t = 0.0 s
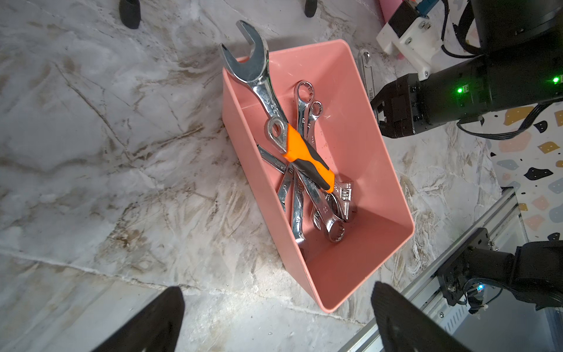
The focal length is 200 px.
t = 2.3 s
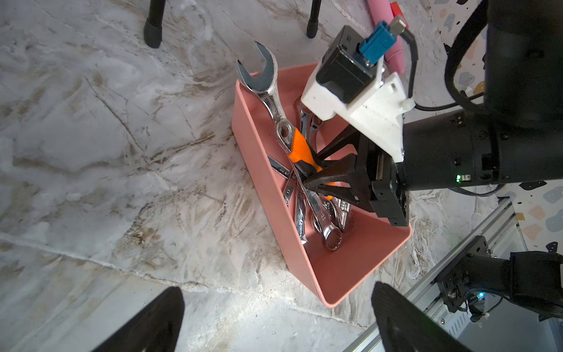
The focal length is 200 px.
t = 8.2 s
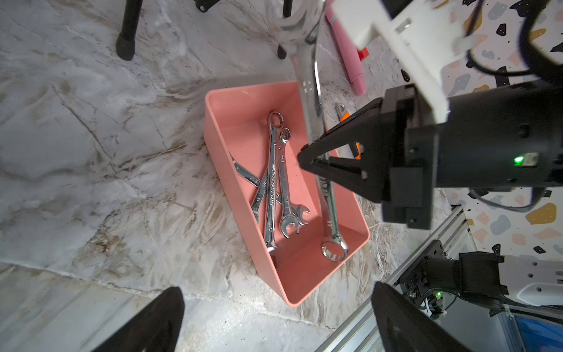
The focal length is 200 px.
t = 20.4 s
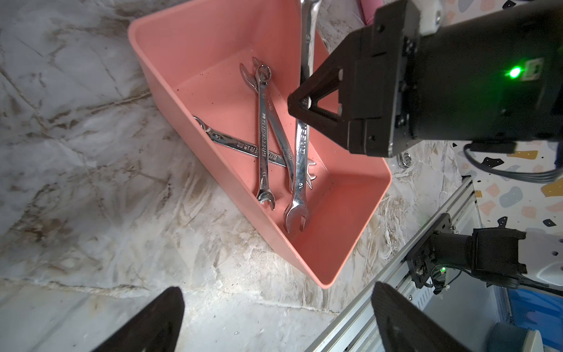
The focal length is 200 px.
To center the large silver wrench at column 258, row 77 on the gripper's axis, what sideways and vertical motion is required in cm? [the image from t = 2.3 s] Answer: left 1.9 centimeters, then up 8.8 centimeters
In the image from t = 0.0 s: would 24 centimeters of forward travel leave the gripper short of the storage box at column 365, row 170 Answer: no
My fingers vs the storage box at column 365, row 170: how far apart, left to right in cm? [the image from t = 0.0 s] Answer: right 11.7 centimeters
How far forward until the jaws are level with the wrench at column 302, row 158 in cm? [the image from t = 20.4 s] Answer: approximately 13.7 centimeters
